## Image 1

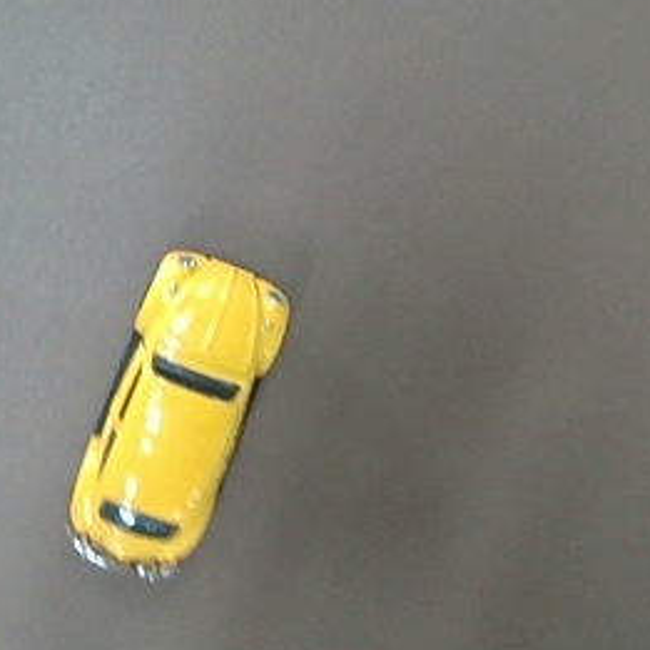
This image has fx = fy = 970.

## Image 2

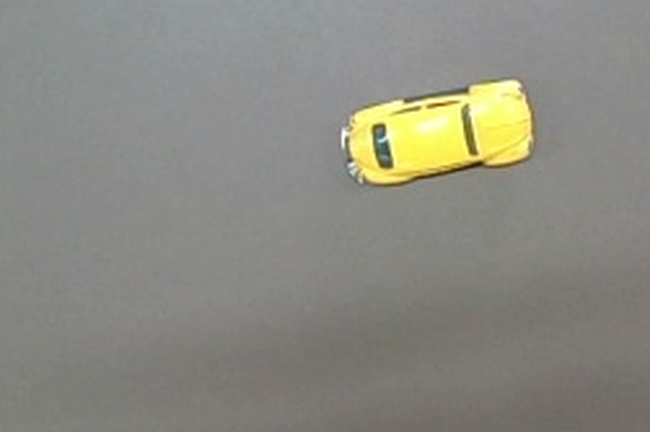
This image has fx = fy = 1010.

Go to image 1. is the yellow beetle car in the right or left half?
Left.

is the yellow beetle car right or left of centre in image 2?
Right.

